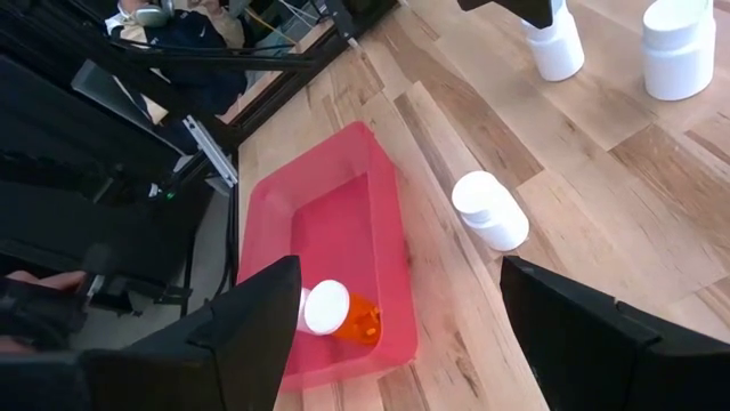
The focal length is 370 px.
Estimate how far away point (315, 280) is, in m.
0.435
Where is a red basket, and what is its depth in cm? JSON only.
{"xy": [323, 207], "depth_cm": 48.8}
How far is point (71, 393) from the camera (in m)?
0.036
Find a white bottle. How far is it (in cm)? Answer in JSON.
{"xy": [483, 200], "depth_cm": 26.6}
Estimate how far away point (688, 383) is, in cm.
5.2
